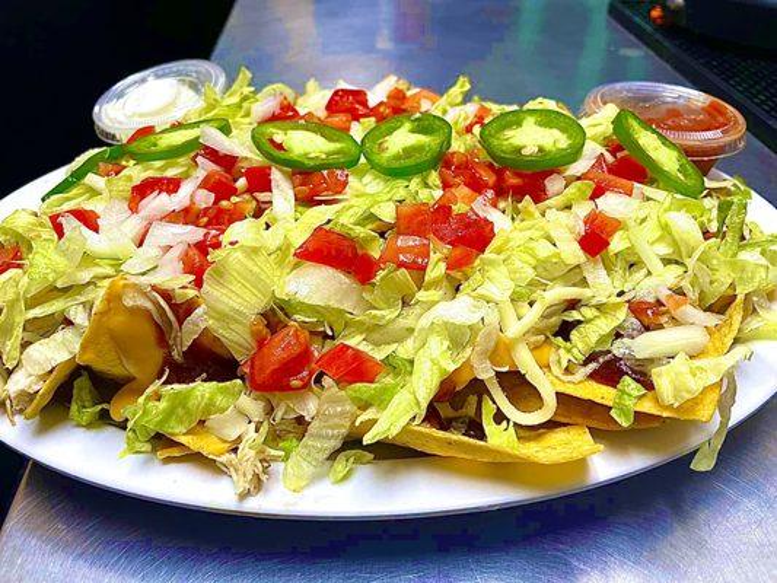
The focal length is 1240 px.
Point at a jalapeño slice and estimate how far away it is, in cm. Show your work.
Position in the image: (532, 139)
Edges: (480, 139), (585, 140)
Size in the image = √((585 - 480)² + (140 - 139)²) = 105 px
True size ≈ 3.7 cm
Distance from the camera = focal length · true size / size in the image = 1240 · 3.7 / 105 = 43.7 cm
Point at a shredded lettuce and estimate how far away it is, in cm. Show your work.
Position in the image: (177, 410)
Edges: (127, 429), (242, 384)
Size in the image = √((242 - 127)² + (429 - 384)²) = 123 px
True size ≈ 3.6 cm
Distance from the camera = focal length · true size / size in the image = 1240 · 3.6 / 123 = 36.3 cm
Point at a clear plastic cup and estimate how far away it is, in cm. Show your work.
Position in the image: (680, 117)
Edges: (596, 88), (744, 142)
Size in the image = √((744 - 596)² + (142 - 88)²) = 158 px
True size ≈ 6.3 cm
Distance from the camera = focal length · true size / size in the image = 1240 · 6.3 / 158 = 49.4 cm
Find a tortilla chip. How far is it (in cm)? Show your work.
Position in the image: (483, 451)
Edges: (352, 430), (602, 448)
Size in the image = √((602 - 352)² + (448 - 430)²) = 251 px
True size ≈ 7.1 cm
Distance from the camera = focal length · true size / size in the image = 1240 · 7.1 / 251 = 35.1 cm
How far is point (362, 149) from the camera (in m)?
0.450
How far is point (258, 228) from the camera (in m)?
0.415
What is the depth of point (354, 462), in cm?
35.6
